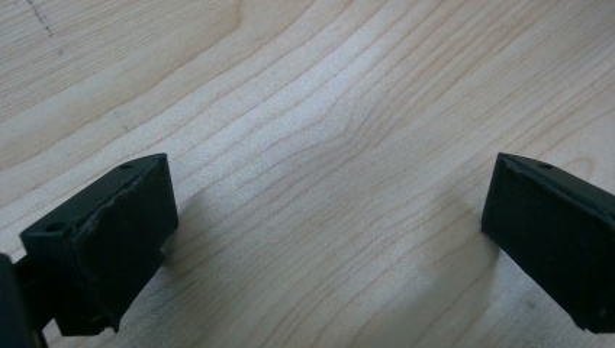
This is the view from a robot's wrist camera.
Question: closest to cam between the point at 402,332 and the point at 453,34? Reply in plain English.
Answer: The point at 402,332, it seems.

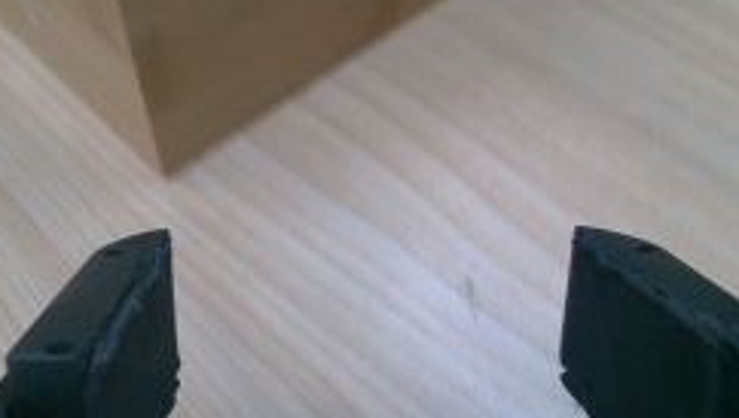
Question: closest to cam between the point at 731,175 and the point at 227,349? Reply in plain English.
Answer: The point at 227,349, it seems.

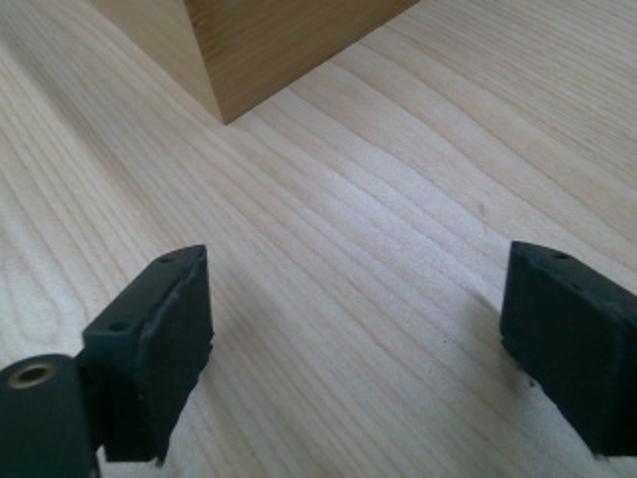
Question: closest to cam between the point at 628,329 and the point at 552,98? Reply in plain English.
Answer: The point at 628,329, it seems.

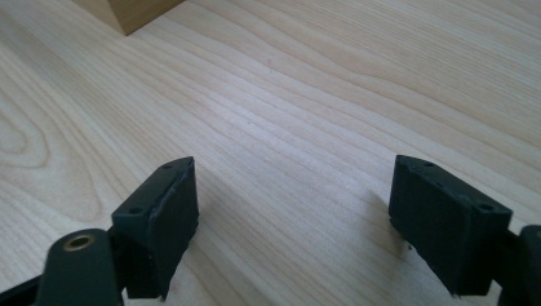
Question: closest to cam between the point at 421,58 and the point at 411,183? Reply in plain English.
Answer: The point at 411,183, it seems.

